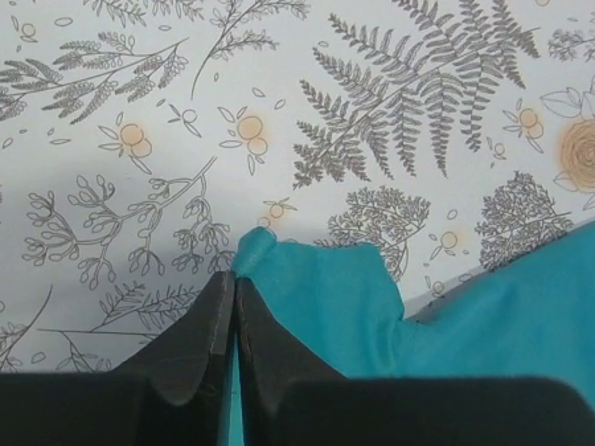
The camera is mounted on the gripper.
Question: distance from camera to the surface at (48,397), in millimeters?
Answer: 31

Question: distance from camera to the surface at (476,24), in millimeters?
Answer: 289

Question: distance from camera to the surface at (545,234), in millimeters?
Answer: 302

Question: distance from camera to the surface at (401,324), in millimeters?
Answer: 267

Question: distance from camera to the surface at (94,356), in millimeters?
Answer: 238

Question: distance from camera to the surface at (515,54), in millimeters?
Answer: 296

